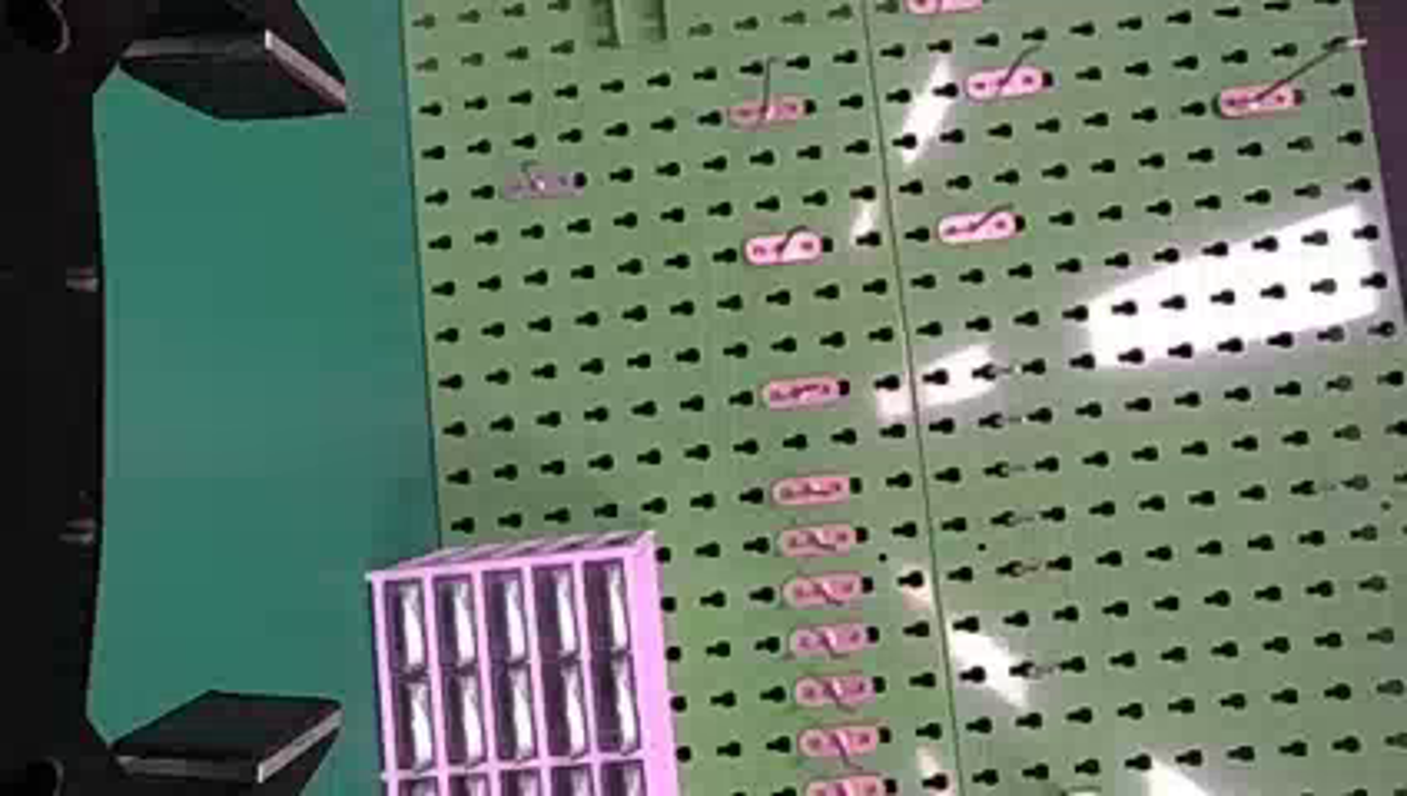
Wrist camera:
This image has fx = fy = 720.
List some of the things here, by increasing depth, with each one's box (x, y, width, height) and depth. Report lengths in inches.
- pink plastic drawer cabinet: [368, 534, 309, 262], 22.4 in
- pink pegboard hook: [800, 726, 83, 43], 27.8 in
- pink pegboard hook: [796, 673, 80, 40], 27.9 in
- pink pegboard hook: [790, 624, 83, 33], 28.1 in
- pink pegboard hook: [783, 574, 83, 36], 28.2 in
- pink pegboard hook: [780, 524, 79, 33], 28.3 in
- green pegboard: [405, 0, 1002, 796], 28.4 in
- pink pegboard hook: [773, 474, 80, 33], 28.4 in
- pink pegboard hook: [1218, 36, 149, 83], 28.6 in
- pink pegboard hook: [763, 375, 87, 36], 28.7 in
- pink pegboard hook: [936, 206, 89, 39], 28.8 in
- pink pegboard hook: [743, 226, 83, 39], 29.0 in
- pink pegboard hook: [730, 56, 76, 73], 29.1 in
- pink pegboard hook: [966, 43, 86, 60], 29.3 in
- pink pegboard hook: [504, 163, 80, 39], 29.8 in

